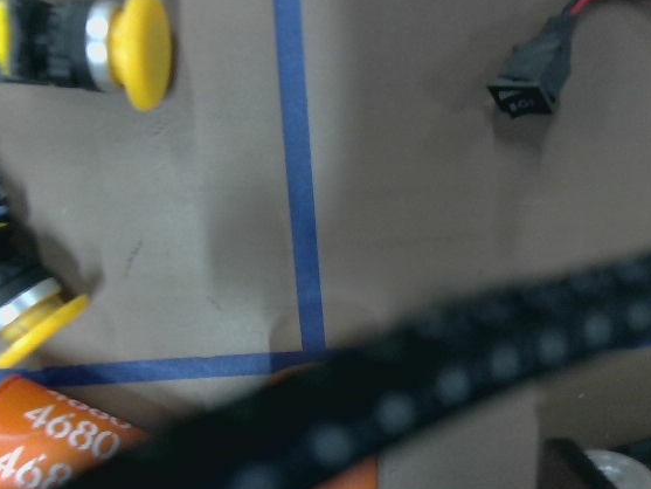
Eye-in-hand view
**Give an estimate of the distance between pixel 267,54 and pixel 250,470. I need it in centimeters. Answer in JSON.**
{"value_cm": 14.4}

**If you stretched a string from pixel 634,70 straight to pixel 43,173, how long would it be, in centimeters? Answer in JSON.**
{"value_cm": 23.0}

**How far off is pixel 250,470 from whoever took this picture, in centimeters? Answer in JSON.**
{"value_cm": 13.8}

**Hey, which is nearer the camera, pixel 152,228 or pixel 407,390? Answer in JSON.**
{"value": "pixel 407,390"}

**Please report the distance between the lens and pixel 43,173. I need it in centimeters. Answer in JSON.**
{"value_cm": 21.1}

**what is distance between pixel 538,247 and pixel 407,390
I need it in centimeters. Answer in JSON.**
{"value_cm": 9.5}

